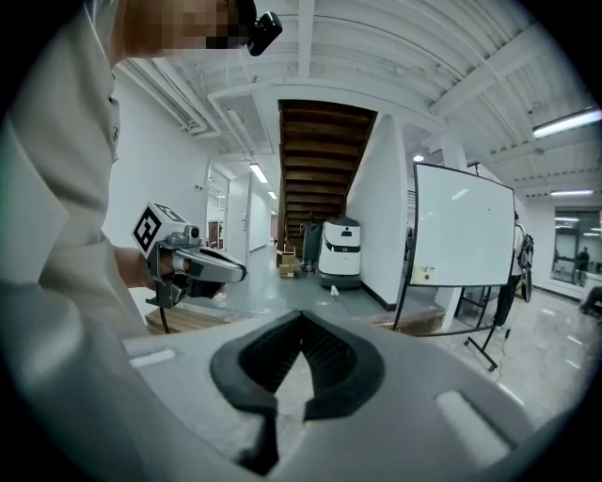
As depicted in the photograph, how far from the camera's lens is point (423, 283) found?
75.7 centimetres

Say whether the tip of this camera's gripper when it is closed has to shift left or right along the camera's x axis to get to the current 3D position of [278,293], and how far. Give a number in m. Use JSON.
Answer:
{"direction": "left", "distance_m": 0.290}

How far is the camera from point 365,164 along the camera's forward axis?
211.0cm

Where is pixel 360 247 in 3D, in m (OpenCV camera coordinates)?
(0.965, 0.114, 2.220)

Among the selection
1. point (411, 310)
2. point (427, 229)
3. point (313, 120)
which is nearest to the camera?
point (427, 229)

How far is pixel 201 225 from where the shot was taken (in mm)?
2095

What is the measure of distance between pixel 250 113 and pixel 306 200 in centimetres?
186.8

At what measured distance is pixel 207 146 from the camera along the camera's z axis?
6.232ft

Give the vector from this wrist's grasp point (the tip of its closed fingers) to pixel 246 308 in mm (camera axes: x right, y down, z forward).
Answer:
(-579, 674, 1266)

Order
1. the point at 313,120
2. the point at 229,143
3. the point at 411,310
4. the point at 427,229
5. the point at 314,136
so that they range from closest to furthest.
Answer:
the point at 427,229 < the point at 411,310 < the point at 313,120 < the point at 314,136 < the point at 229,143

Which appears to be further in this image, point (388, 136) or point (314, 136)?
point (314, 136)

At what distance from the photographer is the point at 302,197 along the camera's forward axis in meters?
2.939

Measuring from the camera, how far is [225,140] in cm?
213.3

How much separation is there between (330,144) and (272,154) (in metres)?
1.315

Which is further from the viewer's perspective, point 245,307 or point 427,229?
point 245,307

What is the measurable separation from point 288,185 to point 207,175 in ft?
4.997

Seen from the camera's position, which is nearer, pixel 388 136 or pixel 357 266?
pixel 388 136

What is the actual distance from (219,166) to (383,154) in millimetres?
2857

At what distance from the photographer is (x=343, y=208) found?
2.994 meters

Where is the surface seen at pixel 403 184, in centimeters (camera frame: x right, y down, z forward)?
(110.1, -60.6, 127.6)

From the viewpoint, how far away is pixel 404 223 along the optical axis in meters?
1.326

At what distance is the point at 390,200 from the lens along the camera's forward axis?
58.75 inches

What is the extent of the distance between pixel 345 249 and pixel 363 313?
3.060 feet

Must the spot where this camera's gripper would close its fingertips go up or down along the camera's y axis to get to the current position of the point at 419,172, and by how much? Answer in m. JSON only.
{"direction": "up", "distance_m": 0.532}

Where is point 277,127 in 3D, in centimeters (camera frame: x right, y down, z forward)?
(-38.4, -174.5, 183.9)

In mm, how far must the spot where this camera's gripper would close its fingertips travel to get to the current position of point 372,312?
1664

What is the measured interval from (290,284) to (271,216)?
2113 mm
